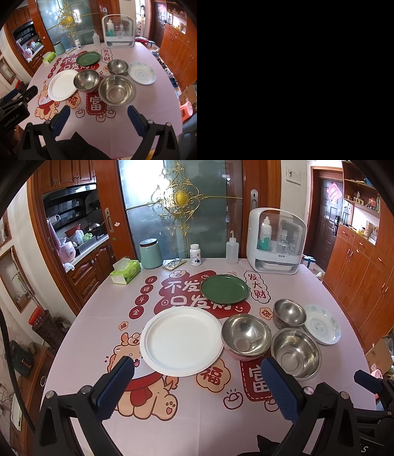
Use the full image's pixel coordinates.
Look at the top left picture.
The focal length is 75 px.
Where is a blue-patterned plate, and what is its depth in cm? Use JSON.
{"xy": [142, 73], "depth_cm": 37.8}
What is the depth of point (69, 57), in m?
0.605
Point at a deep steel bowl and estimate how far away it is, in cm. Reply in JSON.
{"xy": [117, 67], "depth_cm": 38.9}
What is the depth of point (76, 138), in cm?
23.3
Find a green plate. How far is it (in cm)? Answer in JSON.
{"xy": [88, 59], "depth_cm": 52.5}
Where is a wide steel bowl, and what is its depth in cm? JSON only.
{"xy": [116, 90], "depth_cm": 34.9}
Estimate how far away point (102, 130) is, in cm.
25.3
